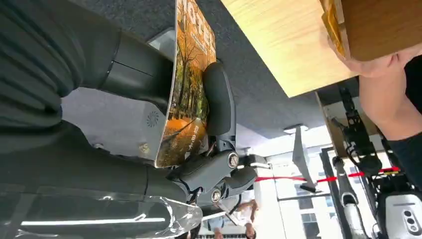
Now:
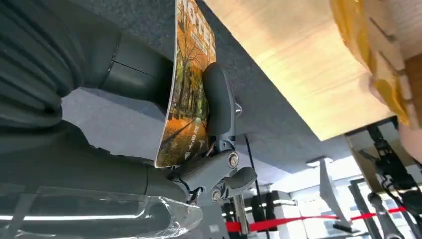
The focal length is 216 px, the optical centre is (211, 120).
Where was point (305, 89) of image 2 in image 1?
[271, 35]
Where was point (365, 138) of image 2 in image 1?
[340, 109]
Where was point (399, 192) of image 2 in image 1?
[359, 157]
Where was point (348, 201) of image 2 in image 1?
[317, 167]
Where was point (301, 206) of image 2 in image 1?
[275, 170]
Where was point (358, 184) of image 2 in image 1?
[328, 152]
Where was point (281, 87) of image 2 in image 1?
[247, 30]
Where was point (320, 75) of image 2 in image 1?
[286, 20]
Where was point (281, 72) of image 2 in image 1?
[246, 12]
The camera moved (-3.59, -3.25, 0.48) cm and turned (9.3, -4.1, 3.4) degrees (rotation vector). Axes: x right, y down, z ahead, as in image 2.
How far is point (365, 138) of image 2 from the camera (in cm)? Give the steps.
Match in image 1: (340, 109)
Lens distortion: small
With the camera's turn undone = (340, 109) rotated by (-9.3, 4.1, -3.4) degrees = (362, 136)
Disparity in x = 362 - 365 = -3 px, too small to triangulate
Depth ≈ 234.8 cm
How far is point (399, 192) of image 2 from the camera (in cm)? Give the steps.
Match in image 1: (359, 157)
Lens distortion: small
With the camera's turn undone = (359, 157) rotated by (-9.3, 4.1, -3.4) degrees = (393, 187)
Disparity in x = 393 - 399 = -6 px, too small to triangulate
Depth ≈ 137.9 cm
